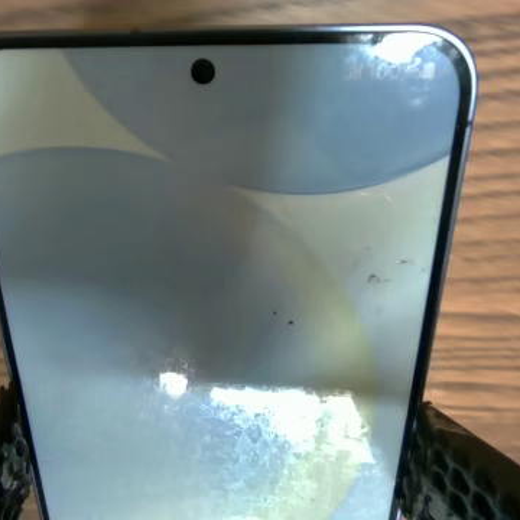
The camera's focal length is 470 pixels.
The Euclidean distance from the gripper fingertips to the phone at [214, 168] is 2 in.
